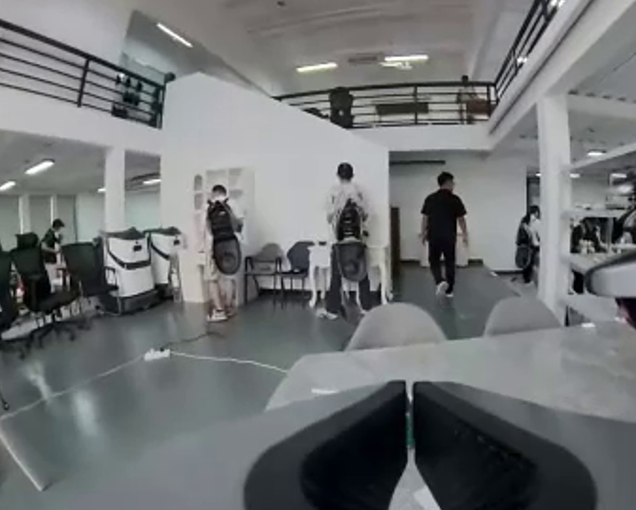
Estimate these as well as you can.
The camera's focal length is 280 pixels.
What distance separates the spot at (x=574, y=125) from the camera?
~2.92 meters
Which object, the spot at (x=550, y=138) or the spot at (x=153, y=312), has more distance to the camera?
The spot at (x=153, y=312)
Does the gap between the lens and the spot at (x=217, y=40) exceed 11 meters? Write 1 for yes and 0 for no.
0
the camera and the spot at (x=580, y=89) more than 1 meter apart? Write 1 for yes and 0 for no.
1
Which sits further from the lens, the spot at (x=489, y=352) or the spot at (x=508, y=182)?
The spot at (x=508, y=182)
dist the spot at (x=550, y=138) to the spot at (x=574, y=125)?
~1.79 meters
